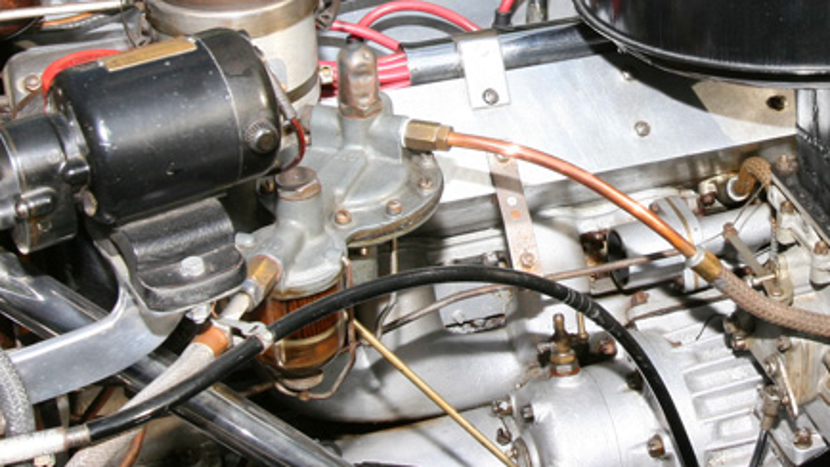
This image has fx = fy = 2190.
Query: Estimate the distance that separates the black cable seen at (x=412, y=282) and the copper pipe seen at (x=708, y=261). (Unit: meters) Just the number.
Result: 0.18
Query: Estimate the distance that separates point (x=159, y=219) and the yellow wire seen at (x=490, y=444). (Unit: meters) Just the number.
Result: 0.26
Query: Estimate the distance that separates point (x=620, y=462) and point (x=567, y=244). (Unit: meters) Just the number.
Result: 0.14
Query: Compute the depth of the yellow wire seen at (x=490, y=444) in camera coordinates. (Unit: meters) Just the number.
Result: 1.24
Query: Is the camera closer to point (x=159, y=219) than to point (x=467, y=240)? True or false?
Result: True
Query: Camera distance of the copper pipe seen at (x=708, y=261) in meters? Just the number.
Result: 1.25
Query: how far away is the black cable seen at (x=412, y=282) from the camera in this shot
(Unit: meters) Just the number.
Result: 1.17
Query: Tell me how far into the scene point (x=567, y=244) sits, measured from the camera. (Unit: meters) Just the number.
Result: 1.38
